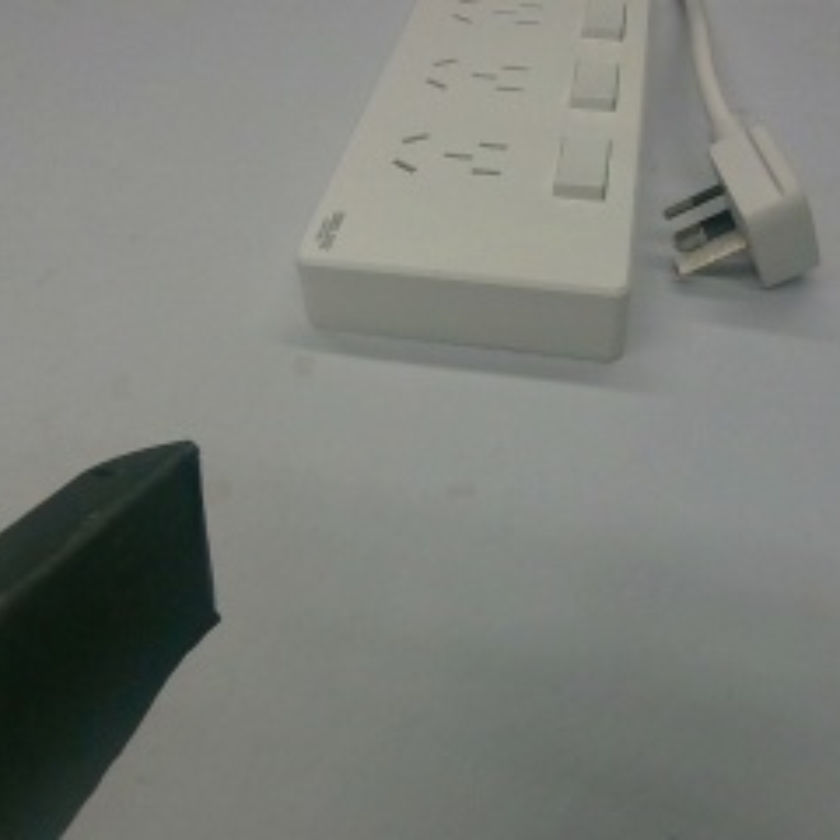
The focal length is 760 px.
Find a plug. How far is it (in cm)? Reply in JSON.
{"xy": [761, 225], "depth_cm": 19.7}
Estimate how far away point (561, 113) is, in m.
0.230
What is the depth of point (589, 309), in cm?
19.0
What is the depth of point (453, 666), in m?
0.154
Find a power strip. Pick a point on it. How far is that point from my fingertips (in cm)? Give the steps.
Where the fingertips would meet: at (559, 463), depth ~ 11.2 cm
Power strip: at (467, 246), depth ~ 19.5 cm
Ahead = object depth - fingertip depth = 19.5 - 11.2 = 8.3 cm
Right of the fingertips ~ -1.7 cm
Down from the fingertips ~ -5.1 cm
Total distance = sqrt(ahead**2 + right**2 + down**2) = sqrt(8.3**2 + (-1.7)**2 + (-5.1)**2) = 9.9 cm
